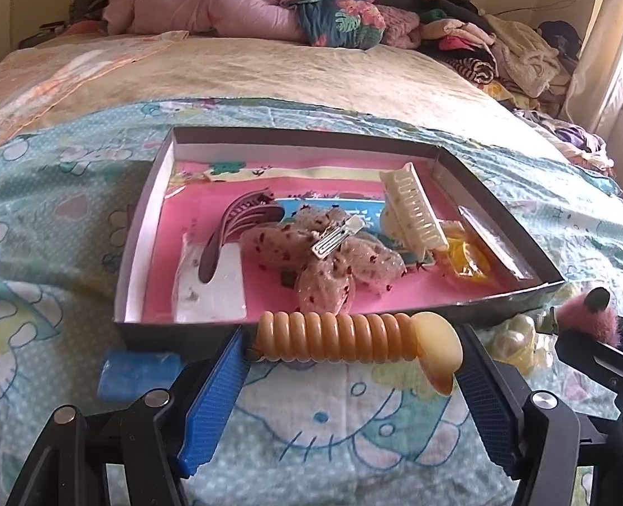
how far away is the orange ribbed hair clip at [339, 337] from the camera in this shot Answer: Around 4.1 in.
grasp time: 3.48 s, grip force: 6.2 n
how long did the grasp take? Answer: the grasp took 3.48 s.
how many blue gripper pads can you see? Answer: two
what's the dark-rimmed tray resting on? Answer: the bed
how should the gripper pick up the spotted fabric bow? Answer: pinch it gently near the middle so the soft fabric doesn't slip or tear.
